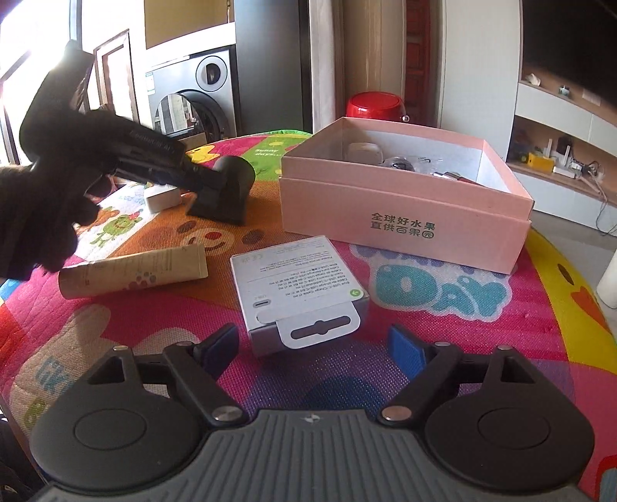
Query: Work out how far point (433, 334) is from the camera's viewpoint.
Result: 6.3 inches
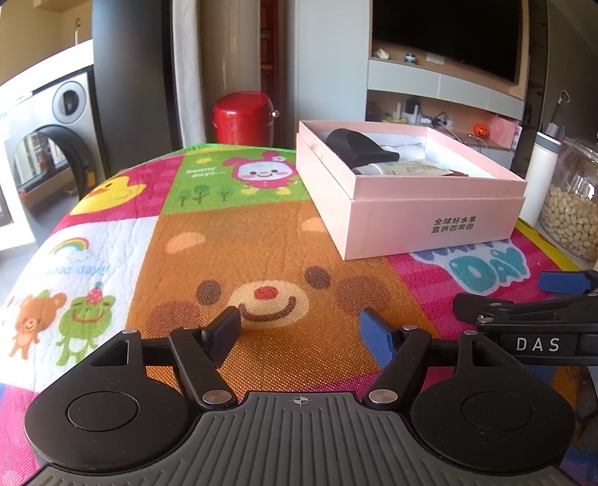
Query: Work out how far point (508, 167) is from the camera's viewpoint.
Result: 83.3 inches
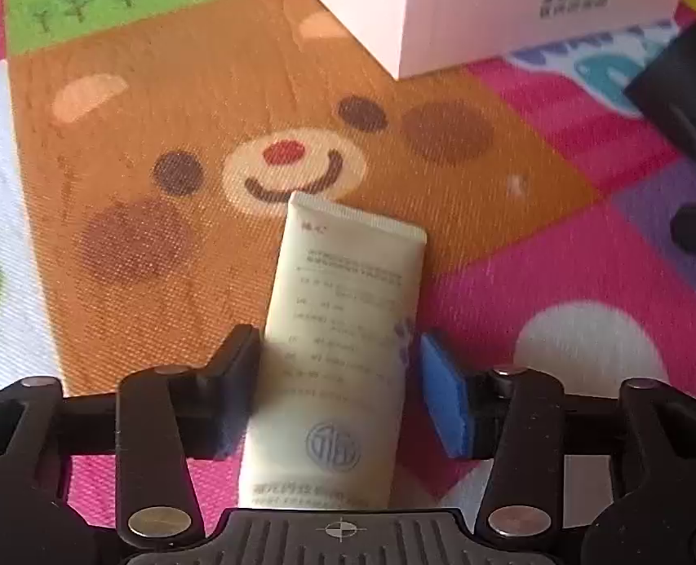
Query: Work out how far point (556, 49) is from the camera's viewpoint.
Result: 10.8 inches
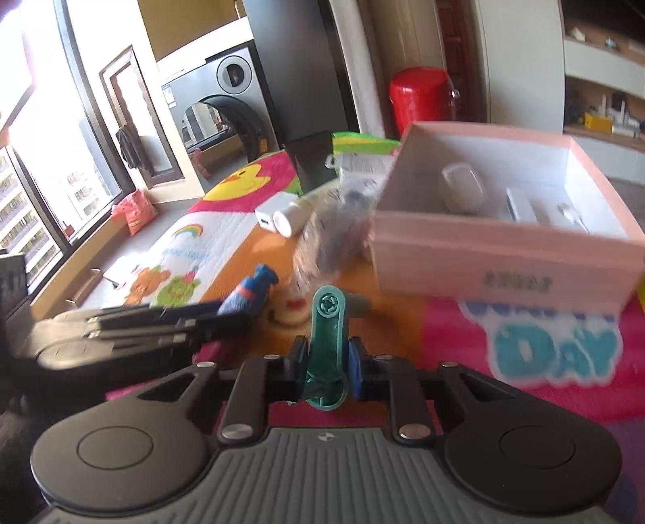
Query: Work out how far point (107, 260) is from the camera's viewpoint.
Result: 65.2 inches
